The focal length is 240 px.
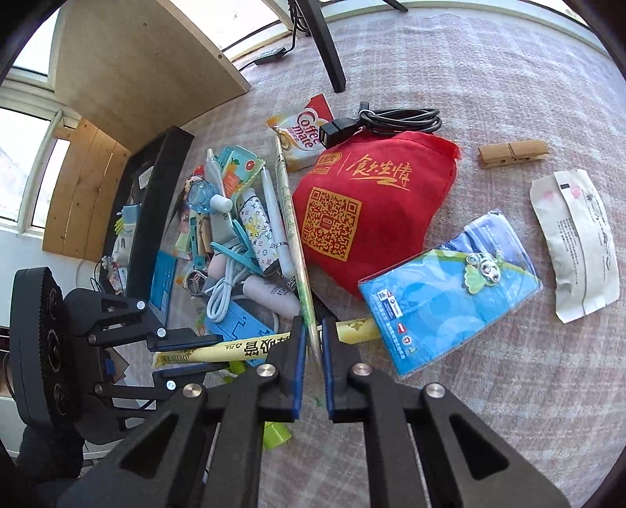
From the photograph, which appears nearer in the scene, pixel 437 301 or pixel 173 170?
pixel 437 301

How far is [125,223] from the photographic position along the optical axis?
304mm

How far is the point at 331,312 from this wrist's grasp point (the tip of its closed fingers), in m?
0.05

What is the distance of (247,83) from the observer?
275 millimetres

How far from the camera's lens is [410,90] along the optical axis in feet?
0.53

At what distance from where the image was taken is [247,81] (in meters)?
0.29

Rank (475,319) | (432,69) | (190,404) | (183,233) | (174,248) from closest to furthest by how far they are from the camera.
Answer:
(190,404)
(475,319)
(432,69)
(183,233)
(174,248)

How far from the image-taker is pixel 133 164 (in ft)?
1.56

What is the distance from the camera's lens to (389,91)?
0.564 feet

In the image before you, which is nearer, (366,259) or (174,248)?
(366,259)

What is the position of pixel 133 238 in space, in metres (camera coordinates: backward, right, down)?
(-0.300, -0.283, -0.035)

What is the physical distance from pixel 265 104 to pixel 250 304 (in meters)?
0.24

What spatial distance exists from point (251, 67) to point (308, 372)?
442mm

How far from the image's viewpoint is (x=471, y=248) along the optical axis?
0.12 metres

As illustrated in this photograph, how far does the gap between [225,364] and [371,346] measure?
0.354 feet

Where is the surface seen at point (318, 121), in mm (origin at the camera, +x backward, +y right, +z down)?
(-186, 4, -123)

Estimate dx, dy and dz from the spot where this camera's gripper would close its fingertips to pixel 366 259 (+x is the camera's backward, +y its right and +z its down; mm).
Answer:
(-6, 29, -37)

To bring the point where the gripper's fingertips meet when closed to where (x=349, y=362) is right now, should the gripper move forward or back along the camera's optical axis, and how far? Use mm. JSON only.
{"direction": "back", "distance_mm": 41}

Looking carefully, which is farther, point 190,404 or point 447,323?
point 447,323

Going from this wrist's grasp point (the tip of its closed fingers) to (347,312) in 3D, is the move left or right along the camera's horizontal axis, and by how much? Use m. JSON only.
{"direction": "right", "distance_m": 0.023}

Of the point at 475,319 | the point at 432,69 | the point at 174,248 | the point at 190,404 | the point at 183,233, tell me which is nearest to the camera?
the point at 190,404

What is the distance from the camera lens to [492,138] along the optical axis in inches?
4.92

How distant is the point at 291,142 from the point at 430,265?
15.6 cm

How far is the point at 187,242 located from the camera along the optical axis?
245mm

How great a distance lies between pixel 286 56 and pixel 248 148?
17.1 centimetres

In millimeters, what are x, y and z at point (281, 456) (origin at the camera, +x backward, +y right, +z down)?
(-177, -32, 192)

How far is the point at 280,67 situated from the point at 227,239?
260 mm
